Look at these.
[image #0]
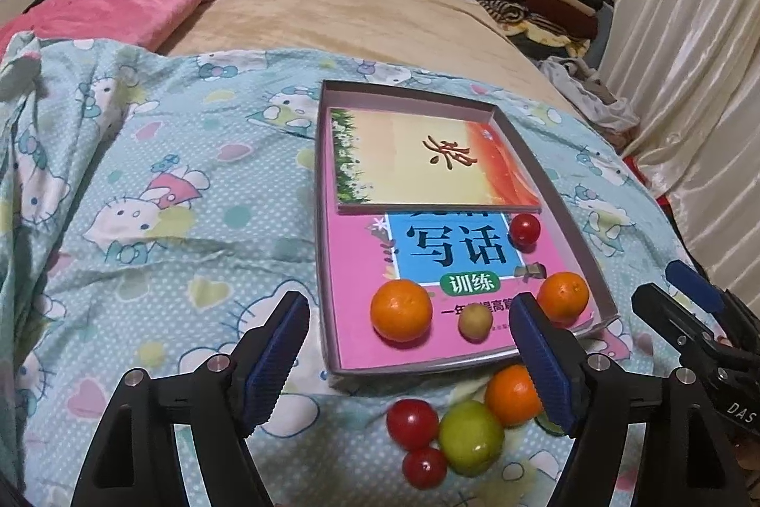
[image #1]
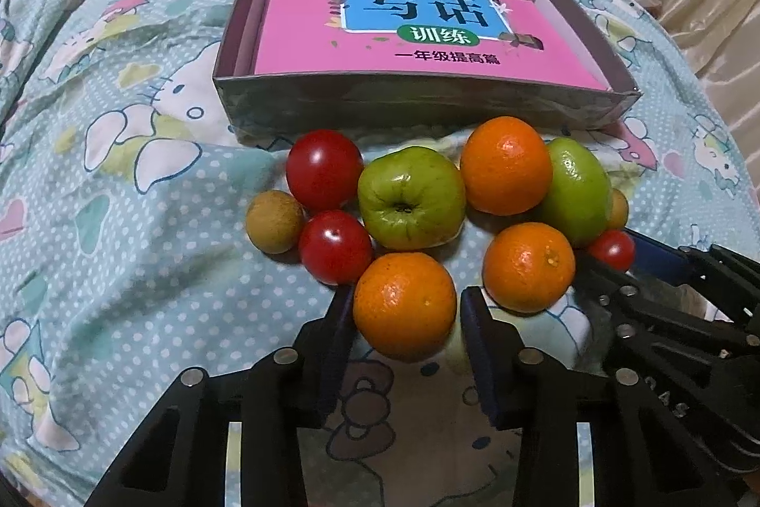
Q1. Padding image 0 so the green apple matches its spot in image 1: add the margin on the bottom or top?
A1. bottom

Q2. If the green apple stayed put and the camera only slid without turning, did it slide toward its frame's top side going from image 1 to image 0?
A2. yes

